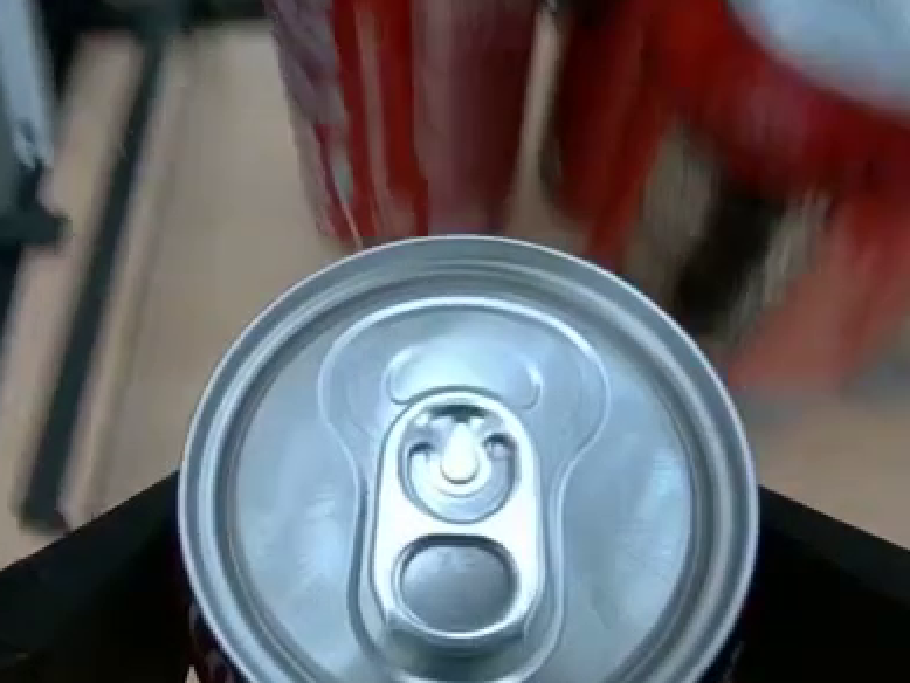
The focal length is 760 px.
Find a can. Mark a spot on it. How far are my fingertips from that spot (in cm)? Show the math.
Where the fingertips would meet: at (456, 492), depth ≈ 10.9 cm
Can: at (471, 501), depth ≈ 7.9 cm
Forward = object depth − fingertip depth = 7.9 − 10.9 = -3.0 cm
Right of the fingertips ≈ -0.1 cm
Down from the fingertips ≈ -0.4 cm
Total distance = √(forward² + right² + down²) = √((-3.0)² + (-0.1)² + (-0.4)²) = 3.0 cm
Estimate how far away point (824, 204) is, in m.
0.119
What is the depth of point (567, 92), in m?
0.202
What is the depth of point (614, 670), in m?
0.073
